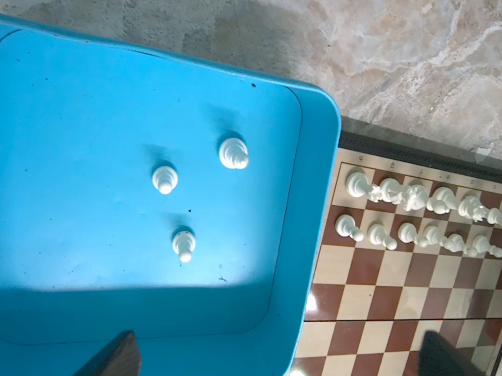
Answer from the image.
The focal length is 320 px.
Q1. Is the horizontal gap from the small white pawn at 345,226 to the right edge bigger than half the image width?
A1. no

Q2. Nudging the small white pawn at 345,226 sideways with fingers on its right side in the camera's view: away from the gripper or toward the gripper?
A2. toward the gripper

